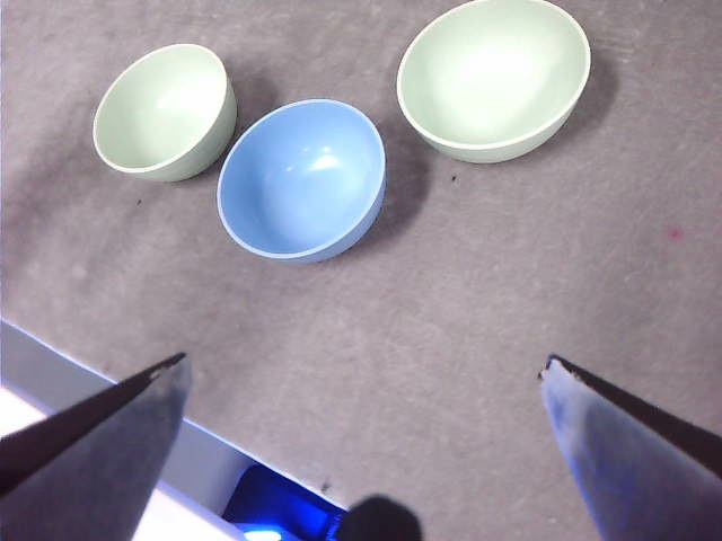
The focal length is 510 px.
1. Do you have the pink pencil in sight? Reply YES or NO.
NO
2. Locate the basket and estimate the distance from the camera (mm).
not in view
